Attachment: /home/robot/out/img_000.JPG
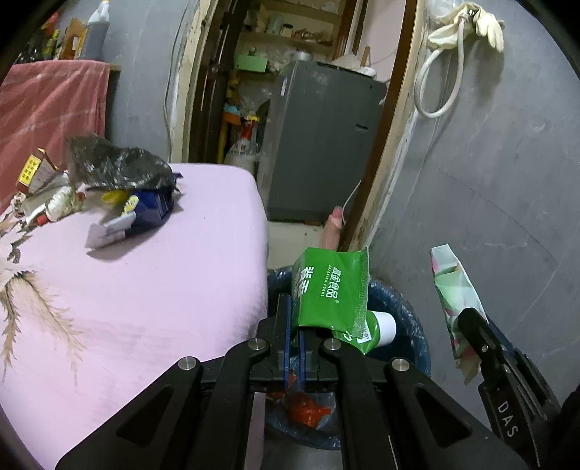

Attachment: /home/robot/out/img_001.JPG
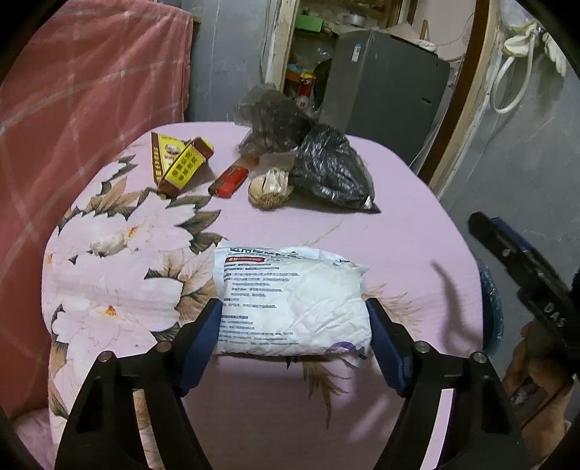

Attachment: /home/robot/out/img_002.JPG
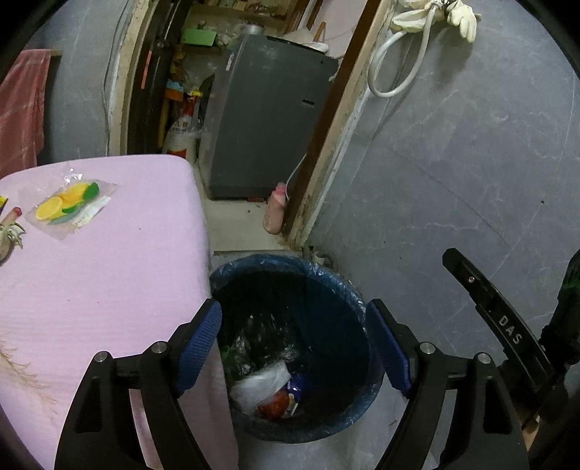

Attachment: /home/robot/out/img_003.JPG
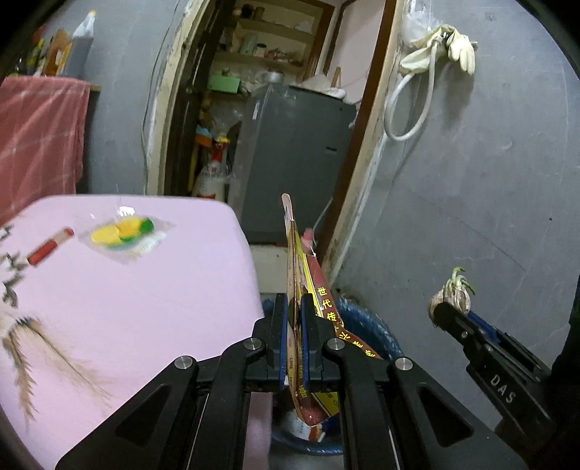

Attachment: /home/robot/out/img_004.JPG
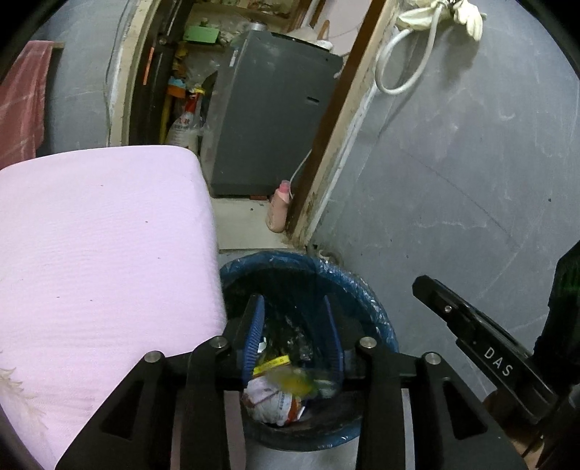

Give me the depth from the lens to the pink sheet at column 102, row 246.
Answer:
10.7 centimetres.
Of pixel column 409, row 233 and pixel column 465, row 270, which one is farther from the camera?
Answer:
Pixel column 409, row 233.
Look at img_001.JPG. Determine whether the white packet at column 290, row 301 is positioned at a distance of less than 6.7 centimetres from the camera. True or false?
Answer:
False.
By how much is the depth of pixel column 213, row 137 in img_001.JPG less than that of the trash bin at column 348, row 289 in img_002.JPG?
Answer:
6.4 centimetres.
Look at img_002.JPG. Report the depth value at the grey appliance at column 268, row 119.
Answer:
89.5 centimetres.
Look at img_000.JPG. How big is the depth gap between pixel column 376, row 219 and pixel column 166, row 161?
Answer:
23.6 centimetres.
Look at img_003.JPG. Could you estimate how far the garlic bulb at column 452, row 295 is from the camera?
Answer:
13.8 centimetres.
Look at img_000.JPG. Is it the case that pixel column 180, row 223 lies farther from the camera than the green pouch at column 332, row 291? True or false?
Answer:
True.
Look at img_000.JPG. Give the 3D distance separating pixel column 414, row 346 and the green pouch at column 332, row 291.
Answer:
25.7 centimetres.
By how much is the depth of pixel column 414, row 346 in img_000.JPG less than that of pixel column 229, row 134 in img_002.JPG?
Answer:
61.7 centimetres.
